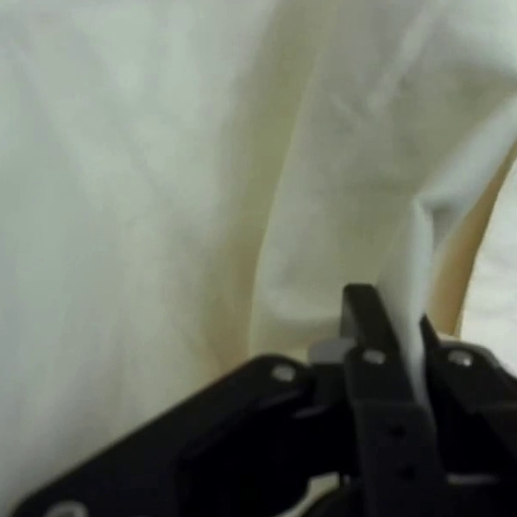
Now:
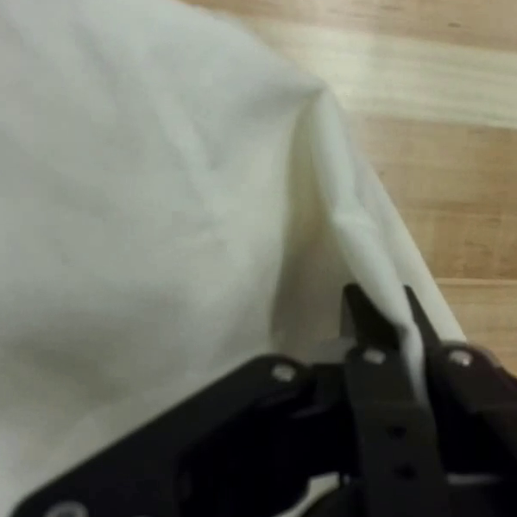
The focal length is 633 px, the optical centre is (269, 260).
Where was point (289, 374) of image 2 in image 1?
on the gripper
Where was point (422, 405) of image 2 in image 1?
on the gripper
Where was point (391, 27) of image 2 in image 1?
hidden
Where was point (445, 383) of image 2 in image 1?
on the gripper
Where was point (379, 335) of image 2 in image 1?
on the gripper
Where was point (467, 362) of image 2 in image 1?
on the gripper
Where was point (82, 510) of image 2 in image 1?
on the gripper
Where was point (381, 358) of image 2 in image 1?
on the gripper
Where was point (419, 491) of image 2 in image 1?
on the gripper
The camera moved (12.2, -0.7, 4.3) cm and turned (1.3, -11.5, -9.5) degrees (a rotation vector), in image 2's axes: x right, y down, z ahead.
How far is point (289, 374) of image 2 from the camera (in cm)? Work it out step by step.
Match in image 1: it moves with the camera, so can't triangulate
Depth ~ 11.7 cm
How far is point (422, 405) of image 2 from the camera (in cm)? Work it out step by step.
Match in image 1: it moves with the camera, so can't triangulate
Depth ~ 10.4 cm
